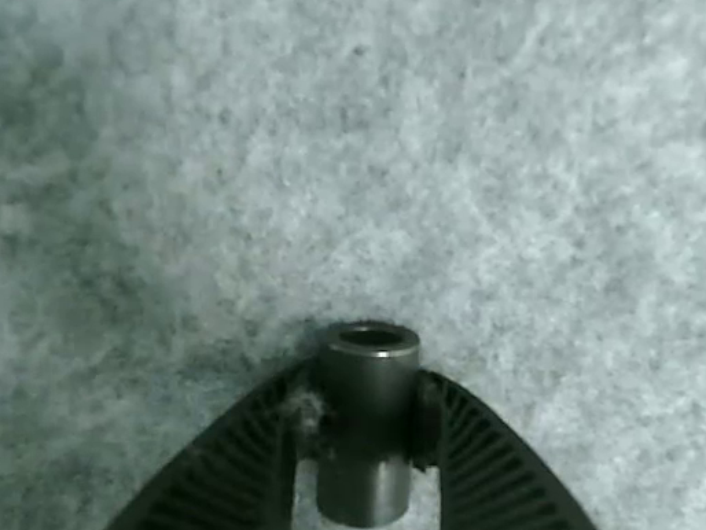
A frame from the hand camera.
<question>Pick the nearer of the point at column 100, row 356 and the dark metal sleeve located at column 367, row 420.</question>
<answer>It looks like the dark metal sleeve located at column 367, row 420 is nearer.</answer>
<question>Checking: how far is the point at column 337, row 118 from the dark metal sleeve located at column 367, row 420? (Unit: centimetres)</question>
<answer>They're about 5.2 centimetres apart.</answer>
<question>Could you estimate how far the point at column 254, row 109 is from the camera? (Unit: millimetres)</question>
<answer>About 110 millimetres.</answer>
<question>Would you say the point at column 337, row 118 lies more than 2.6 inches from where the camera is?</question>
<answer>Yes.</answer>
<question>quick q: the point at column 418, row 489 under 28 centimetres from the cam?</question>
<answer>Yes.</answer>
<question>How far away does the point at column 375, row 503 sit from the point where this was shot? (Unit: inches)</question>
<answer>It's about 4.3 inches away.</answer>
